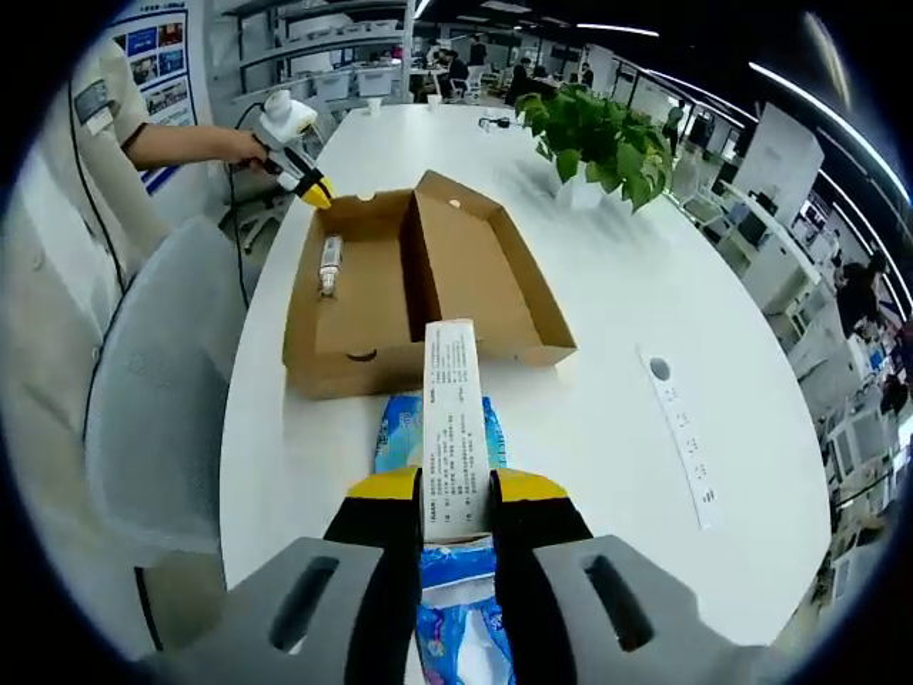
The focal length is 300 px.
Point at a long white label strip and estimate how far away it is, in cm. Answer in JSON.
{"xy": [454, 428], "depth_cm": 11.7}
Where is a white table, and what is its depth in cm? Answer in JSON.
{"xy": [642, 286], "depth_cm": 48.4}
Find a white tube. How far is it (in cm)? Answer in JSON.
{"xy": [330, 266], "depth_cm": 39.4}
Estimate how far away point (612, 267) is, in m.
0.50
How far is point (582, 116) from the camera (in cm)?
40.9
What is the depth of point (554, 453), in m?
0.30
